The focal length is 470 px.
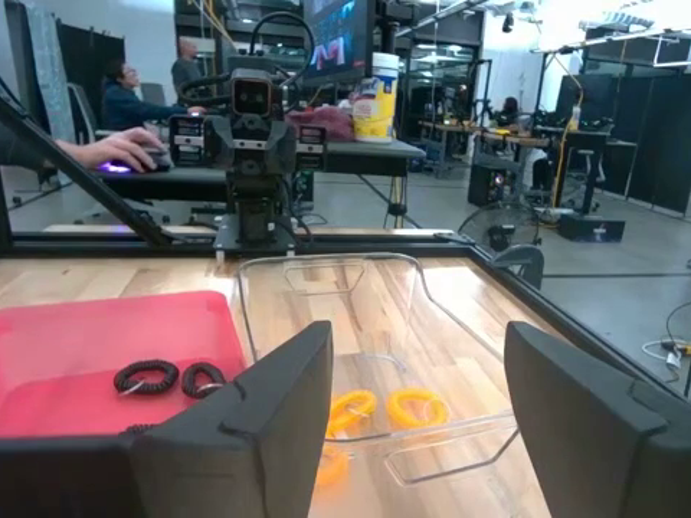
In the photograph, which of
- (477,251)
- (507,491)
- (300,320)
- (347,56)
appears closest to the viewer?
(507,491)

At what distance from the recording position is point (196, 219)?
93.4 cm

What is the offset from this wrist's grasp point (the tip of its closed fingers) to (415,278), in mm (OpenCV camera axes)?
(89, 10, 595)

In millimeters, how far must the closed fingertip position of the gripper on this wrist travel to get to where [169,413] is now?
334

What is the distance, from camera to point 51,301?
1.869 feet

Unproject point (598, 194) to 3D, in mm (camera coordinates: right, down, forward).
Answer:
(3112, -788, 5510)

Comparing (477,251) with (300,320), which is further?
(477,251)

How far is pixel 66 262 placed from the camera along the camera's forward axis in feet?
2.277

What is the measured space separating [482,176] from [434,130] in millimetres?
1065

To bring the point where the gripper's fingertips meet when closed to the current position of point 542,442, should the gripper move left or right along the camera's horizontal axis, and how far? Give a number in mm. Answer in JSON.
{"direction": "right", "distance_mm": 19}

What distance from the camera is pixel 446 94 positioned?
523.1cm

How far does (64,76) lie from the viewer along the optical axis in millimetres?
3745

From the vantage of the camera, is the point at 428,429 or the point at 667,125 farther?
the point at 667,125

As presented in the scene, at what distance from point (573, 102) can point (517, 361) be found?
4666 millimetres

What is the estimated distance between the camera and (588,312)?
8.763ft

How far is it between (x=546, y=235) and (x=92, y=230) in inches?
162.95

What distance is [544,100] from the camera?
495.5 centimetres

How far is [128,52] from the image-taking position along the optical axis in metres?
4.676

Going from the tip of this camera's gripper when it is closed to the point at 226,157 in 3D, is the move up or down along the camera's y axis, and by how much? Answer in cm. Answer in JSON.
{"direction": "up", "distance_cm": 13.1}

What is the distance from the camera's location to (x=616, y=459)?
0.063 m

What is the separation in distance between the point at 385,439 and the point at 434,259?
47.2 cm

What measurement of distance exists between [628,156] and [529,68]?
1.549 meters

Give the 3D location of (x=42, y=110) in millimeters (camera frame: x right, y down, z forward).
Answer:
(-2374, -1173, 3834)

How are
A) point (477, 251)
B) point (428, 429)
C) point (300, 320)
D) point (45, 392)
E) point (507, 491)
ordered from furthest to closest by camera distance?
1. point (477, 251)
2. point (300, 320)
3. point (45, 392)
4. point (428, 429)
5. point (507, 491)

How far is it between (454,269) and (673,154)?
5380 mm

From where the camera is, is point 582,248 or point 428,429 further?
point 582,248

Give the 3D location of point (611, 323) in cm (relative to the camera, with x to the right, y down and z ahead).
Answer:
(152.3, 36.7, 255.3)
